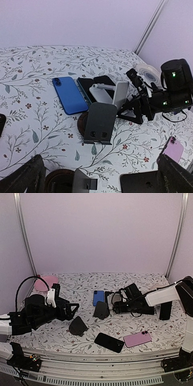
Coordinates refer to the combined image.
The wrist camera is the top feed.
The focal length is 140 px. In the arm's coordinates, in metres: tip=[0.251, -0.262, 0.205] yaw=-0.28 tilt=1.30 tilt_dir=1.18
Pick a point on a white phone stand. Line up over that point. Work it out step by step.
White phone stand: at (119, 93)
Where the gripper would land: (72, 185)
Gap right in the image: about 0.101 m
Gap up in the image: about 0.250 m
Image right, in the arm's axes = (cos(yaw), sin(yaw)) = (cos(-0.28), sin(-0.28)) = (0.961, -0.276)
Image up, in the arm's axes = (-sin(yaw), cos(yaw)) = (0.276, 0.961)
Move = gap right * image right + gap up * image up = 0.101 * (0.961, -0.276) + 0.250 * (0.276, 0.961) = (0.166, 0.212) m
New position = tip + move = (0.251, -0.262) + (0.166, 0.212) = (0.417, -0.050) m
Length of the move = sqrt(0.166^2 + 0.212^2) = 0.269 m
Already lined up (within 0.02 m)? 0.269 >= 0.02, so no
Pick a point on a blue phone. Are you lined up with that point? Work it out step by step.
Blue phone: at (70, 96)
Where the gripper would land: (72, 185)
Gap right in the image: about -0.023 m
Gap up in the image: about 0.257 m
Image right, in the arm's axes = (cos(yaw), sin(yaw)) = (cos(-0.28), sin(-0.28)) = (0.961, -0.276)
Image up, in the arm's axes = (-sin(yaw), cos(yaw)) = (0.276, 0.961)
Move = gap right * image right + gap up * image up = -0.023 * (0.961, -0.276) + 0.257 * (0.276, 0.961) = (0.049, 0.253) m
New position = tip + move = (0.251, -0.262) + (0.049, 0.253) = (0.300, -0.009) m
Length of the move = sqrt(0.049^2 + 0.253^2) = 0.258 m
Lined up (within 0.02 m)? 0.258 >= 0.02, so no
